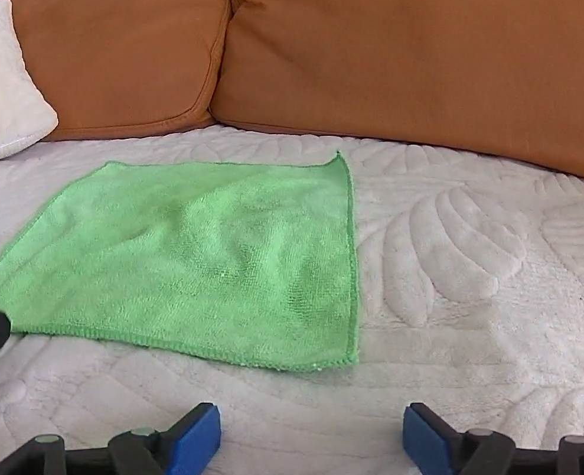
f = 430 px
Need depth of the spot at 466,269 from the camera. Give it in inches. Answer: 9.5 in
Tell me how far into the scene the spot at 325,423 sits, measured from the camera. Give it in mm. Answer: 154 mm
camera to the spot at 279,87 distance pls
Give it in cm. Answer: 52.7 cm
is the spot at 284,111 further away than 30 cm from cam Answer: yes
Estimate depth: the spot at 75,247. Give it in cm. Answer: 26.8 cm
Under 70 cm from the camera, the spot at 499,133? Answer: yes
